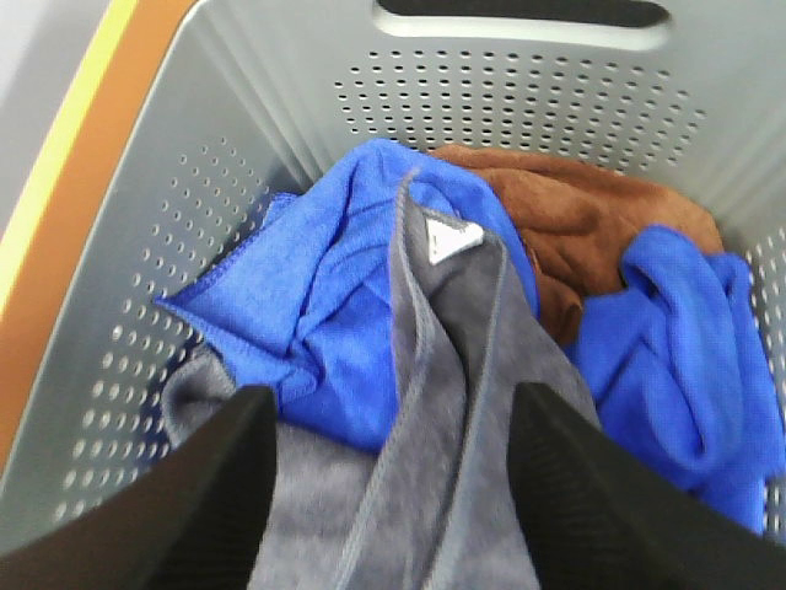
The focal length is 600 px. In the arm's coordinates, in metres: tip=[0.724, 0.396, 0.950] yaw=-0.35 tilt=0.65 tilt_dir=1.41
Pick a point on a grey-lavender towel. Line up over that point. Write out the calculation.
Grey-lavender towel: at (441, 406)
Where the gripper would land: (423, 432)
Gap right in the picture: about 0.007 m
Gap up in the picture: about 0.010 m
Picture right, in the arm's axes = (cos(yaw), sin(yaw)) = (cos(-0.35), sin(-0.35)) = (0.939, -0.343)
Picture up, in the arm's axes = (-sin(yaw), cos(yaw)) = (0.343, 0.939)
Move = gap right * picture right + gap up * picture up = 0.007 * (0.939, -0.343) + 0.010 * (0.343, 0.939) = (0.010, 0.007) m
Target = tip + move = (0.724, 0.396) + (0.010, 0.007) = (0.734, 0.403) m
Distance to move = sqrt(0.010^2 + 0.007^2) = 0.012 m
Lined up before the move (within 0.02 m)? 0.012 < 0.02, so yes
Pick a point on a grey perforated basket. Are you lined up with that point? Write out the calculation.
Grey perforated basket: at (246, 111)
Where the gripper would land: (423, 432)
Gap right in the picture: about -0.082 m
Gap up in the picture: about 0.142 m
Picture right, in the arm's axes = (cos(yaw), sin(yaw)) = (cos(-0.35), sin(-0.35)) = (0.939, -0.343)
Picture up, in the arm's axes = (-sin(yaw), cos(yaw)) = (0.343, 0.939)
Move = gap right * picture right + gap up * picture up = -0.082 * (0.939, -0.343) + 0.142 * (0.343, 0.939) = (-0.028, 0.161) m
Target = tip + move = (0.724, 0.396) + (-0.028, 0.161) = (0.696, 0.557) m
Distance to move = sqrt((-0.028)^2 + 0.161^2) = 0.163 m
Lined up (within 0.02 m)? 0.163 >= 0.02, so no
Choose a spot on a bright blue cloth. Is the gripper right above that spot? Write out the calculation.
Bright blue cloth: at (332, 282)
Where the gripper would land: (423, 432)
Gap right in the picture: about -0.043 m
Gap up in the picture: about 0.066 m
Picture right, in the arm's axes = (cos(yaw), sin(yaw)) = (cos(-0.35), sin(-0.35)) = (0.939, -0.343)
Picture up, in the arm's axes = (-sin(yaw), cos(yaw)) = (0.343, 0.939)
Move = gap right * picture right + gap up * picture up = -0.043 * (0.939, -0.343) + 0.066 * (0.343, 0.939) = (-0.018, 0.077) m
Target = tip + move = (0.724, 0.396) + (-0.018, 0.077) = (0.706, 0.473) m
Distance to move = sqrt((-0.018)^2 + 0.077^2) = 0.079 m
Lined up (within 0.02 m)? 0.079 >= 0.02, so no
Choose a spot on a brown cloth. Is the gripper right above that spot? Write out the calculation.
Brown cloth: at (576, 221)
Where the gripper would land: (423, 432)
Gap right in the picture: about 0.075 m
Gap up in the picture: about 0.107 m
Picture right, in the arm's axes = (cos(yaw), sin(yaw)) = (cos(-0.35), sin(-0.35)) = (0.939, -0.343)
Picture up, in the arm's axes = (-sin(yaw), cos(yaw)) = (0.343, 0.939)
Move = gap right * picture right + gap up * picture up = 0.075 * (0.939, -0.343) + 0.107 * (0.343, 0.939) = (0.107, 0.075) m
Target = tip + move = (0.724, 0.396) + (0.107, 0.075) = (0.831, 0.471) m
Distance to move = sqrt(0.107^2 + 0.075^2) = 0.131 m
Lined up (within 0.02 m)? 0.131 >= 0.02, so no
